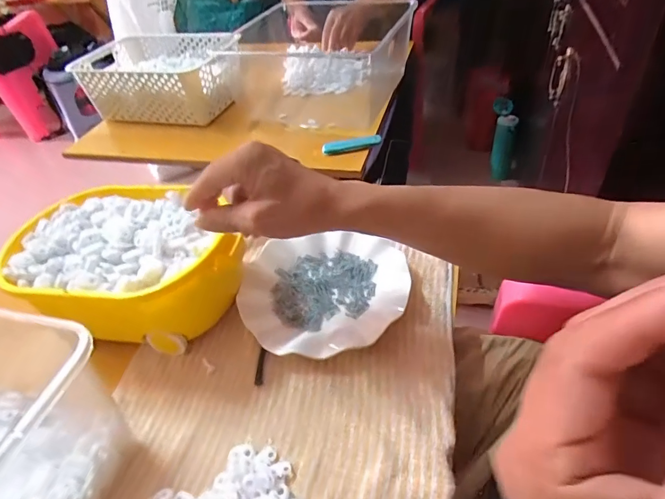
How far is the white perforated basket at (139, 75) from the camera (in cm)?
88.4
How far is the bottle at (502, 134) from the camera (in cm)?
139.1
